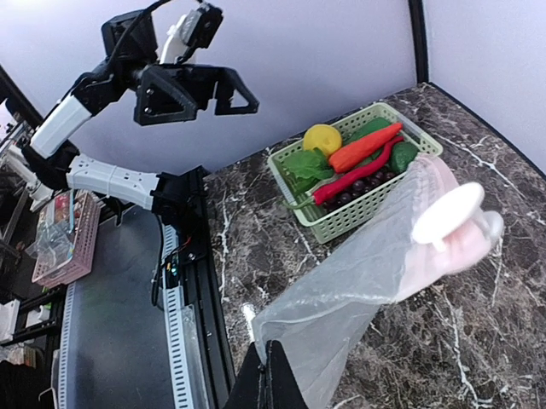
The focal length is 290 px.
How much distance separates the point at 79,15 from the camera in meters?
0.452

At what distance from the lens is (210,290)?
55.0 cm

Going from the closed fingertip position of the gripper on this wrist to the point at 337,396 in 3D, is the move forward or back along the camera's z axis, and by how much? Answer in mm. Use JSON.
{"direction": "forward", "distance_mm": 261}

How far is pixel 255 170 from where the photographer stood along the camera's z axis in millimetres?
720

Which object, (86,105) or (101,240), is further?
(101,240)

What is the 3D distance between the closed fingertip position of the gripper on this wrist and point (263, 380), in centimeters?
2.0

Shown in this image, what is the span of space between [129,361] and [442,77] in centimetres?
104.5

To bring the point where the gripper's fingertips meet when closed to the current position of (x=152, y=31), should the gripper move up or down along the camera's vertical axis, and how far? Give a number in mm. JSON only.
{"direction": "up", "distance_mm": 280}

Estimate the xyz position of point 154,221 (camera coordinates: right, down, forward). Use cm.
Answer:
(-29.2, 4.2, 73.8)

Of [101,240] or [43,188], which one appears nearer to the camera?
[101,240]

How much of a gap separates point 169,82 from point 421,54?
0.756 meters

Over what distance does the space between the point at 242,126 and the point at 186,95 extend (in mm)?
502

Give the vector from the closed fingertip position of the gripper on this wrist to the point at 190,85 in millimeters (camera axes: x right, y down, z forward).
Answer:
(-94, -203, 247)

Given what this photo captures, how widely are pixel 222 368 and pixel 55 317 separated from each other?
1.861 ft

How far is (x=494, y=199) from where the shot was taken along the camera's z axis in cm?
43.8

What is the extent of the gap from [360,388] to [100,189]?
582mm

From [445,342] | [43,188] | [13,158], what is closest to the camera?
[445,342]

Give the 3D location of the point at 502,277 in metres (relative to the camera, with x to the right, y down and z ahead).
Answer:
(0.384, 0.117, 0.356)

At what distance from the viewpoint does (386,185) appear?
1.500 feet

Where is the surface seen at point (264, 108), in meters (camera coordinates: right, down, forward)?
(-0.001, -0.252, 0.735)

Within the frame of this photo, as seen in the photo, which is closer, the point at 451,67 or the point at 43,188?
the point at 451,67

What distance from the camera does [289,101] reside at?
73.7 centimetres

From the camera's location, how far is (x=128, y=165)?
753 mm

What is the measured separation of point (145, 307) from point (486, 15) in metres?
0.969

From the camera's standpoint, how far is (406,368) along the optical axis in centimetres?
34.3

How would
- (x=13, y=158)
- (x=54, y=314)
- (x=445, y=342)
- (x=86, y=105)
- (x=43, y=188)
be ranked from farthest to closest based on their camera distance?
(x=43, y=188), (x=13, y=158), (x=54, y=314), (x=86, y=105), (x=445, y=342)

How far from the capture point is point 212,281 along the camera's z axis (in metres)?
0.565
